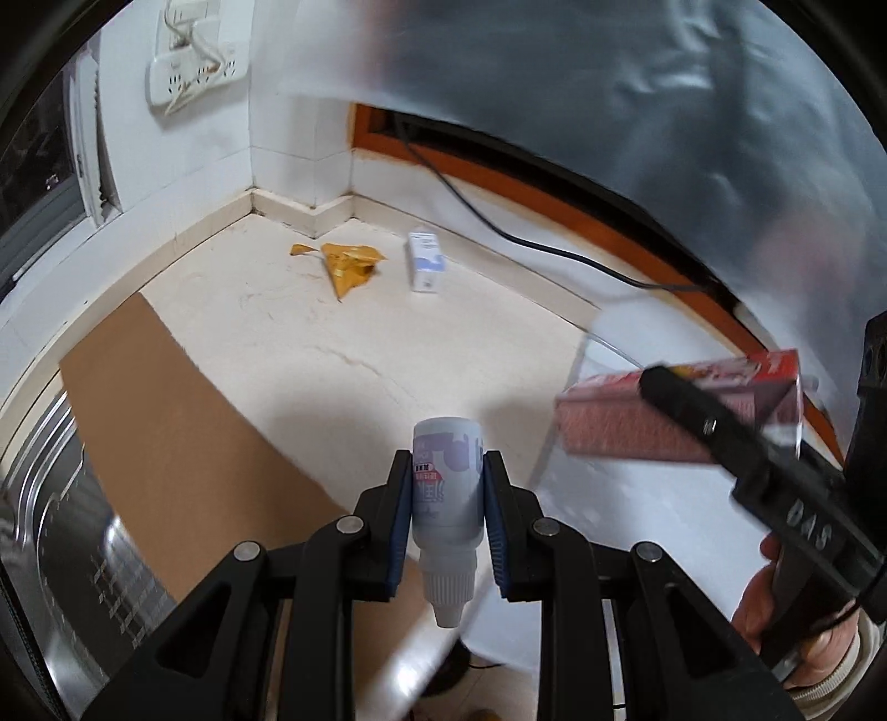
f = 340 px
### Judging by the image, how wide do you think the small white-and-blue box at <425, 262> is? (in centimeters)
Around 4.4 centimeters across.

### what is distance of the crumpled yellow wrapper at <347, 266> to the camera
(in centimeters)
Somewhere near 37.1 centimeters.

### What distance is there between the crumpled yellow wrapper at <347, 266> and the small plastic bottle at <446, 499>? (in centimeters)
33.5 centimeters

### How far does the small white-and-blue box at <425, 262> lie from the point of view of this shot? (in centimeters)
Approximately 40.0 centimeters.

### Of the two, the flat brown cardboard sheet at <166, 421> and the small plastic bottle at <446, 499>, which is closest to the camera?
Looks like the small plastic bottle.

